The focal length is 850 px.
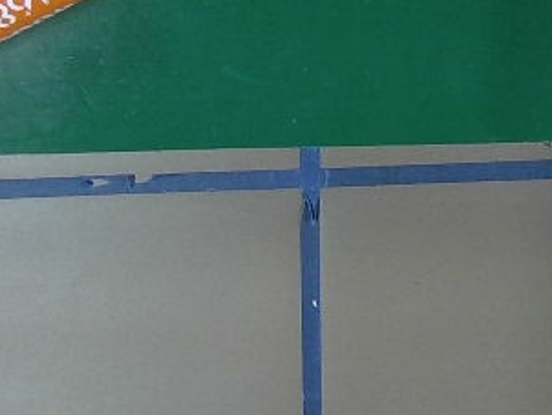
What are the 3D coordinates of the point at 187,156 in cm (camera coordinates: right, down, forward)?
(-4.3, -2.5, 41.6)

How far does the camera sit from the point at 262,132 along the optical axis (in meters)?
0.347

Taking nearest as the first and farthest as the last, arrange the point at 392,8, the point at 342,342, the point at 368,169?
the point at 392,8, the point at 368,169, the point at 342,342

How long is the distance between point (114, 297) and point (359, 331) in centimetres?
12.8

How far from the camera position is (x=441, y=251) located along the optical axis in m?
0.435

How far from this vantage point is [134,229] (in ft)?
1.408

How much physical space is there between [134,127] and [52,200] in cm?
9.8

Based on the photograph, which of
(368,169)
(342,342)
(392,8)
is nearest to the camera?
(392,8)

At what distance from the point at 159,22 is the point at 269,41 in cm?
4.4

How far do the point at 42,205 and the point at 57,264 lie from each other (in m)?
0.032

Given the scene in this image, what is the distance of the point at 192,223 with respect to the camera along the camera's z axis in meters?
0.428

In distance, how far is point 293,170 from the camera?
41.9cm

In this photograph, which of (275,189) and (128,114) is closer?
(128,114)

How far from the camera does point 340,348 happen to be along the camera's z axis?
1.484 feet

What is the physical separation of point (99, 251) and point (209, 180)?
0.068 m

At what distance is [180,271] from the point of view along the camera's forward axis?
437 mm

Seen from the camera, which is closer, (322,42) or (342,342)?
(322,42)

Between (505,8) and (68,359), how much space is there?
28.2 centimetres

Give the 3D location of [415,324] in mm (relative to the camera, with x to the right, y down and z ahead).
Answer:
(73, 60, 448)

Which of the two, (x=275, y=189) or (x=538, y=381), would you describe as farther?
(x=538, y=381)

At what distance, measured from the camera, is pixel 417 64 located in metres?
0.339

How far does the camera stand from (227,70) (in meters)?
0.339

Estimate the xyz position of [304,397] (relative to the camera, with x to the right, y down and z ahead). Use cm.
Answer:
(1.5, 10.1, 46.2)
